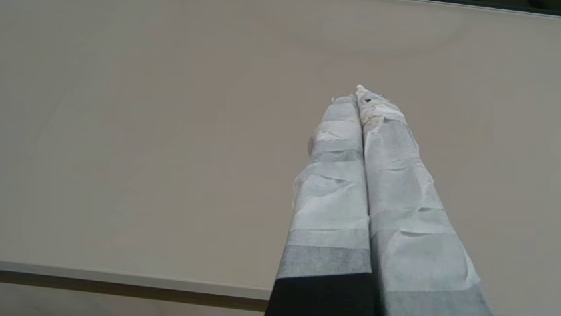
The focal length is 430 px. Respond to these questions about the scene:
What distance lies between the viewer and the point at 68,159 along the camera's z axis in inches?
10.84

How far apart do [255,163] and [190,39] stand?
0.408 feet

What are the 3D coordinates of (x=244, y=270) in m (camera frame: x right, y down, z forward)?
(-0.018, 0.059, 0.232)

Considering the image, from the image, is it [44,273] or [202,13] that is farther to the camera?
[202,13]

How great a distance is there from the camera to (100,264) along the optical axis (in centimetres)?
23.9

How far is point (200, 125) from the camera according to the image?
285mm

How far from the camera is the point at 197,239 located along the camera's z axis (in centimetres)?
24.3

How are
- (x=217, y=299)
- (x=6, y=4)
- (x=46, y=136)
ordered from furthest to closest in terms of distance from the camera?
(x=6, y=4) → (x=46, y=136) → (x=217, y=299)

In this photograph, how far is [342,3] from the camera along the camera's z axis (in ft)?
1.143

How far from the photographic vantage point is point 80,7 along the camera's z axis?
13.92 inches

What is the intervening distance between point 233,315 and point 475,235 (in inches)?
5.45

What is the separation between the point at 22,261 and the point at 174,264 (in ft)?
0.258

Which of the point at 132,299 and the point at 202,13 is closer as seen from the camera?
the point at 132,299

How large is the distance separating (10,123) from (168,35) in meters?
0.119

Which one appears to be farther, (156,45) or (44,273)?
(156,45)

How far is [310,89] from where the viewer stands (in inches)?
11.75

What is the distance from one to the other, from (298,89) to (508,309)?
18.4cm

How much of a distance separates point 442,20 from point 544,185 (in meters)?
0.158

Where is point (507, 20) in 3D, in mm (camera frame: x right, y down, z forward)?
(189, -115, 332)

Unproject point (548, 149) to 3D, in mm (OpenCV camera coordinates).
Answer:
(176, -5, 264)

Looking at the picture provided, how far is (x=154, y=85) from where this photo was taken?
306mm

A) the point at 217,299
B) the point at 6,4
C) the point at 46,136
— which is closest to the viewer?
the point at 217,299

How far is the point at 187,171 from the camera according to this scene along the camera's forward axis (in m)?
0.267
